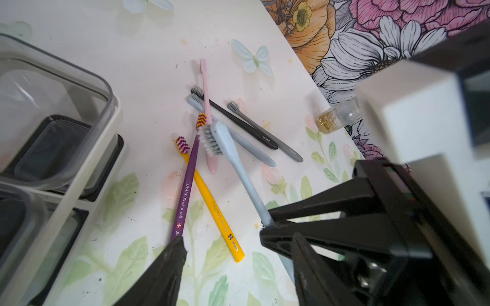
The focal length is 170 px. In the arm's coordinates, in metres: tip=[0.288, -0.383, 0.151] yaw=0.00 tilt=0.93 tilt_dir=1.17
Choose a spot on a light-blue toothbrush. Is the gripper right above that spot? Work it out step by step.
Light-blue toothbrush: pixel (193, 99)
Going straight down, the gripper lands at: (185, 230)
Offset right in the image ≈ -0.007 m, after correcting for the viewing angle (in raw pixels, the point is right of the landing spot)
Offset up in the image ≈ 0.182 m
Image right, in the arm's axes = (cos(yaw), sin(yaw)) = (cos(0.00), sin(0.00)) = (1.000, 0.000)
Image up, in the arm's axes = (-sin(yaw), cos(yaw)) = (0.000, 1.000)
Move = offset right × image right + offset up × image up = -0.007 × (1.000, 0.000) + 0.182 × (0.000, 1.000) = (-0.007, 0.182) m
Goal = tip + move = (0.288, -0.383) + (-0.007, 0.182) = (0.281, -0.201) m
Distance to move = √((-0.007)² + 0.182²) = 0.182 m
Lined up (within 0.02 m)? 0.182 ≥ 0.02, so no
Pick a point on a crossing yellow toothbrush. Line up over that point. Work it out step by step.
Crossing yellow toothbrush: pixel (228, 236)
Going straight down, the gripper lands at: (185, 230)
Offset right in the image ≈ 0.056 m
Offset up in the image ≈ -0.008 m
Image right, in the arm's axes = (cos(yaw), sin(yaw)) = (cos(0.00), sin(0.00)) = (1.000, 0.000)
Image up, in the arm's axes = (-sin(yaw), cos(yaw)) = (0.000, 1.000)
Move = offset right × image right + offset up × image up = 0.056 × (1.000, 0.000) + (-0.008) × (0.000, 1.000) = (0.056, -0.008) m
Goal = tip + move = (0.288, -0.383) + (0.056, -0.008) = (0.344, -0.391) m
Distance to move = √(0.056² + (-0.008)²) = 0.057 m
Already lined up (within 0.02 m)? 0.057 ≥ 0.02, so no
